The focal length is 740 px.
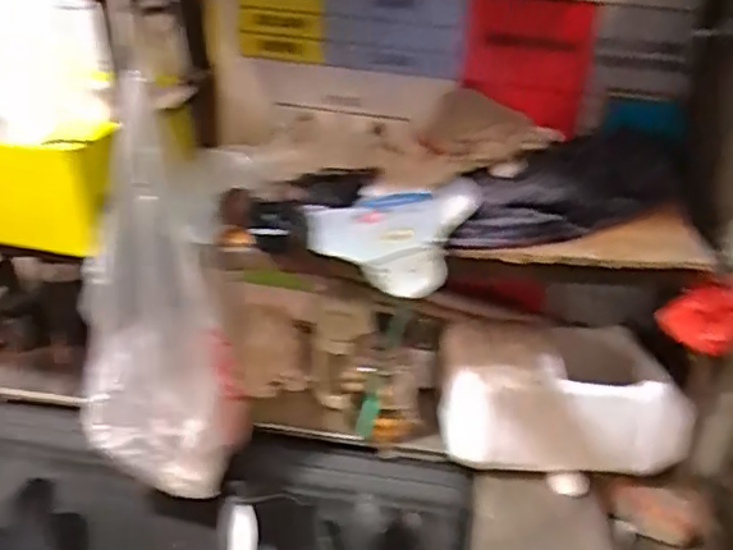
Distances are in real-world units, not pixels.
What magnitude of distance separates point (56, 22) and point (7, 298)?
506 mm

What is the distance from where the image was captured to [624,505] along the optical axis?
0.829 m

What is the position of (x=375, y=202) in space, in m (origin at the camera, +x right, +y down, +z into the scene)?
(0.010, -0.081, 0.828)

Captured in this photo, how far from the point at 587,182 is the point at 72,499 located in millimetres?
685

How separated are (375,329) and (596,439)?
0.291 metres

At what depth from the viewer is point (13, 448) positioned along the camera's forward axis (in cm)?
93.1

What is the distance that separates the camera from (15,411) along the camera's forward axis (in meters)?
0.992

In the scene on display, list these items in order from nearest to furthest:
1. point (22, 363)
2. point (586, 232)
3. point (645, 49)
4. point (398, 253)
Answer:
point (398, 253)
point (586, 232)
point (645, 49)
point (22, 363)

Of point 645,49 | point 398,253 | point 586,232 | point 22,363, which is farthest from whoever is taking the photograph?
point 22,363

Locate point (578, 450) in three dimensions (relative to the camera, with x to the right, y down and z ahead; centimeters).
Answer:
(23.6, 19.5, 81.4)

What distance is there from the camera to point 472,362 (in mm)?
840

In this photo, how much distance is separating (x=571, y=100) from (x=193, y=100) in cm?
45.6

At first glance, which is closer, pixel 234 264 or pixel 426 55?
pixel 234 264

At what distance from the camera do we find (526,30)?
2.923ft

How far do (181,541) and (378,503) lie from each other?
218 mm

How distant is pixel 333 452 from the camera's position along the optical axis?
2.950ft

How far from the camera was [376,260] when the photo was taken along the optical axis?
2.312 feet

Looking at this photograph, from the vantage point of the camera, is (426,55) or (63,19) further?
(426,55)

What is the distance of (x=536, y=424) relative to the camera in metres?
0.807

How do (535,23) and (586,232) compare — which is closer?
(586,232)

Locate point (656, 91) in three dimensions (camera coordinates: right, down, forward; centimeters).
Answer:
(35.1, -22.2, 88.6)

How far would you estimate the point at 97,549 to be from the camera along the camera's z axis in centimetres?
78.1

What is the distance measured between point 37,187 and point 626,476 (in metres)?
0.721
